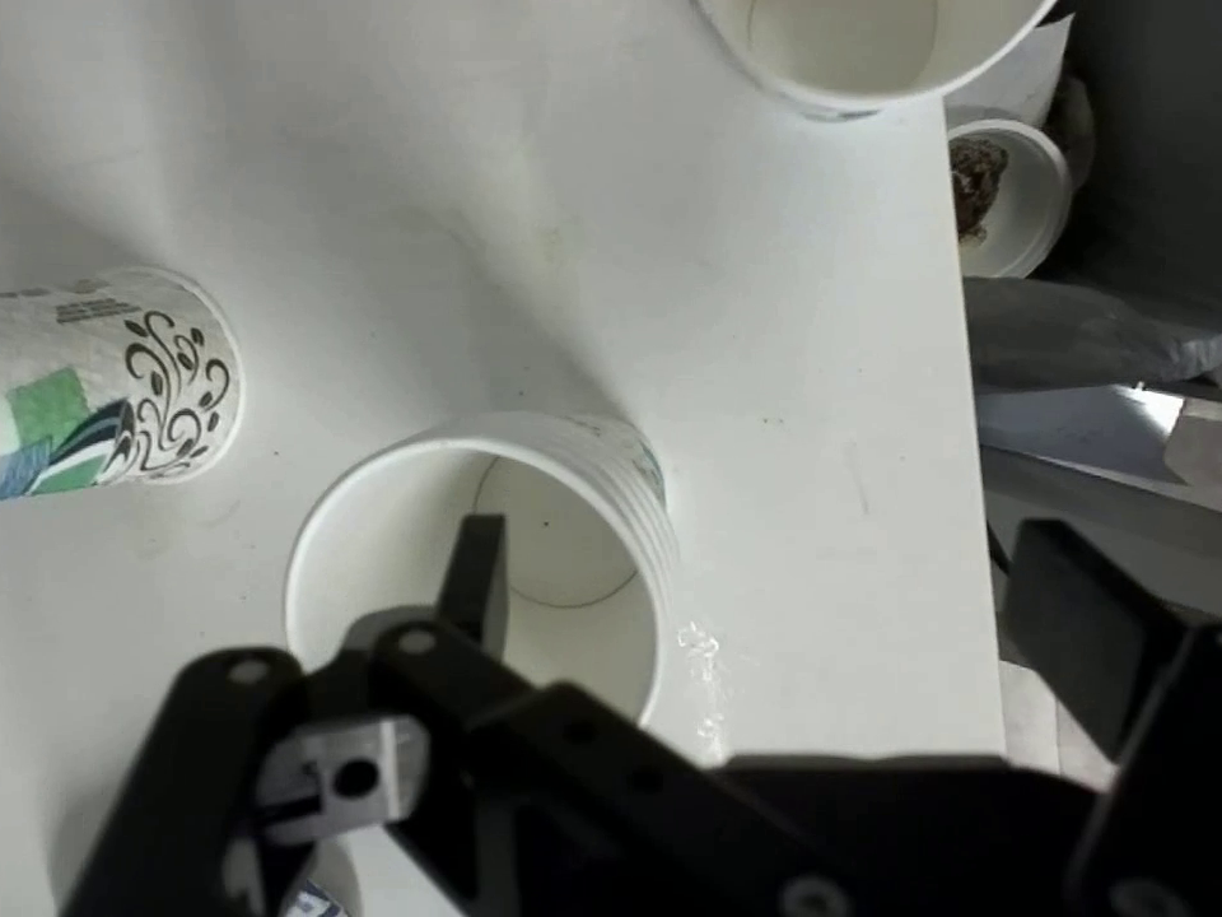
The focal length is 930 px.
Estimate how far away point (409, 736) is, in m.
0.11
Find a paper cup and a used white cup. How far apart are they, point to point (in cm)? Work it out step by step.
Paper cup: pixel (47, 390), depth: about 28.7 cm
Used white cup: pixel (852, 55), depth: about 31.0 cm
Offset across the image: about 27.8 cm
Depth offset = 31.0 - 28.7 = 2.3 cm
Straight-line distance = sqrt(offset across the image^2 + depth offset^2) = sqrt(27.8^2 + 2.3^2) = 27.9 cm
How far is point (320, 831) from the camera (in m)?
0.12
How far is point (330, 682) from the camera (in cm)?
11.4
